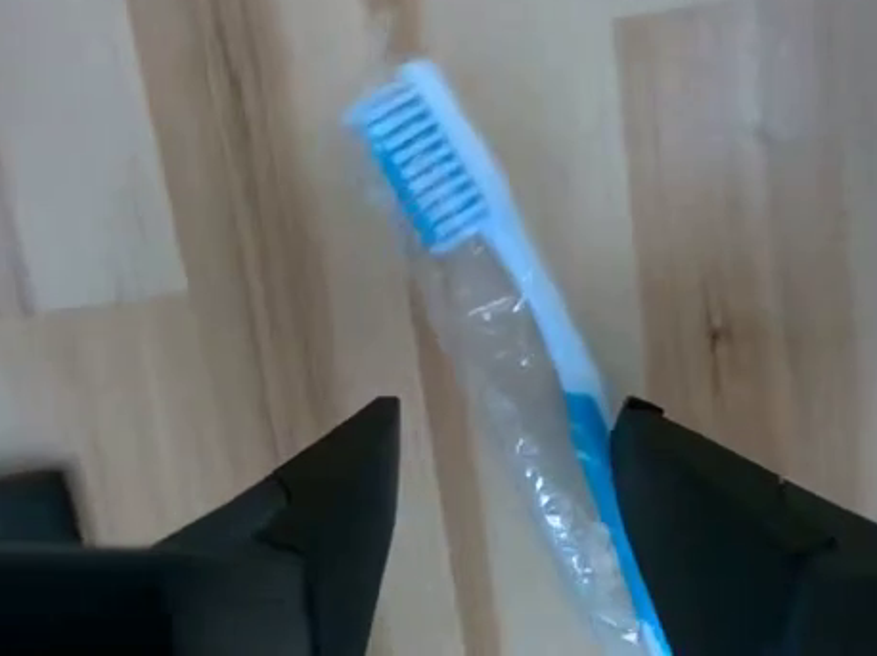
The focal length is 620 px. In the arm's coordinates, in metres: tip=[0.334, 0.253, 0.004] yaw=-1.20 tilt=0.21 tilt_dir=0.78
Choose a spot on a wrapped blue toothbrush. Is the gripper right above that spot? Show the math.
Wrapped blue toothbrush: at (496, 356)
Going straight down, the gripper lands at: (509, 403)
Error right in the picture ≈ -0.003 m
Error up in the picture ≈ 0.010 m
Picture right, in the arm's axes = (cos(yaw), sin(yaw)) = (cos(-1.20), sin(-1.20)) = (0.362, -0.932)
Picture up, in the arm's axes = (-sin(yaw), cos(yaw)) = (0.932, 0.362)
Move = error right * picture right + error up * picture up = -0.003 * (0.362, -0.932) + 0.010 * (0.932, 0.362) = (0.008, 0.006) m
New position = tip + move = (0.334, 0.253) + (0.008, 0.006) = (0.342, 0.259) m
Length of the move = sqrt(0.008^2 + 0.006^2) = 0.010 m
Lined up (within 0.02 m)? 0.010 < 0.02, so yes
